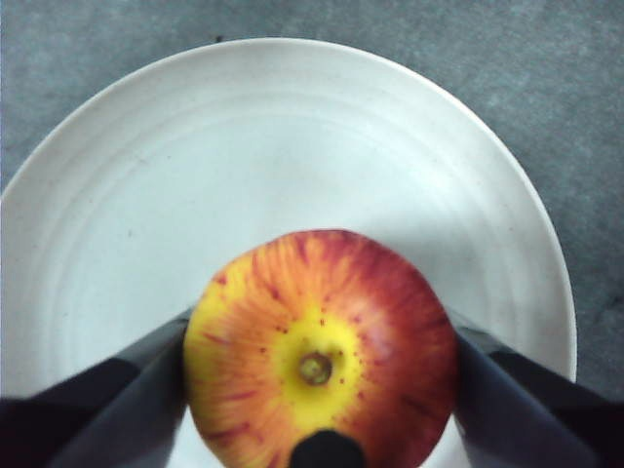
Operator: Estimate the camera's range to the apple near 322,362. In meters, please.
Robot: I'd estimate 0.09 m.
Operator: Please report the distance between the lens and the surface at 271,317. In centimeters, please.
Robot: About 10 cm from the camera.
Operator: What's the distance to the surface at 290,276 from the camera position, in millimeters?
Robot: Looks like 99 mm.
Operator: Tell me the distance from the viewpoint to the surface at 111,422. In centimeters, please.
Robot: That's 8 cm.
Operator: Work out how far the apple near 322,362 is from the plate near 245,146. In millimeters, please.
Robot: 114 mm
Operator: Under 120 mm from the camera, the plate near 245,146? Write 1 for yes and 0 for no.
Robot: 0
